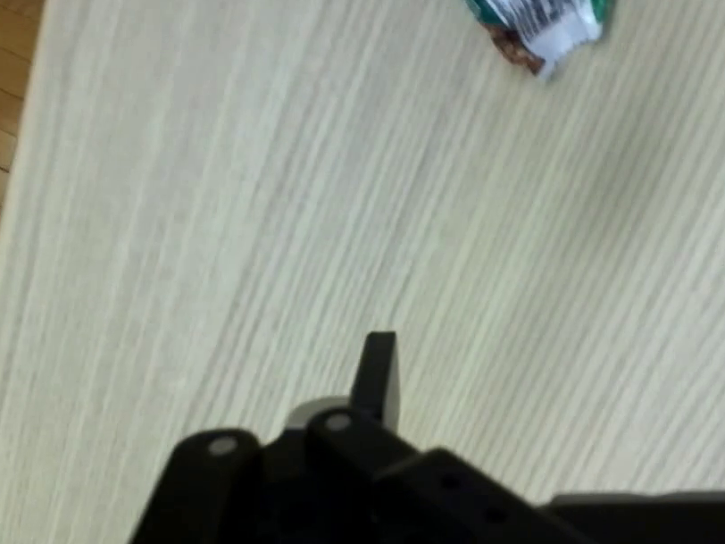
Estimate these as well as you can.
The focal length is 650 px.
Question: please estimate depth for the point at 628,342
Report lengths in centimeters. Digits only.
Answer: 23.6

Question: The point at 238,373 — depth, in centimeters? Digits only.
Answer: 27.5

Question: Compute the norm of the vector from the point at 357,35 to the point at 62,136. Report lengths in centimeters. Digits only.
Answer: 12.2

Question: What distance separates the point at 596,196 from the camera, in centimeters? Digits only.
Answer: 22.7

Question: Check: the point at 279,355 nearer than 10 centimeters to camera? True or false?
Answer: False.

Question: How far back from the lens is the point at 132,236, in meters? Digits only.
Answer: 0.272

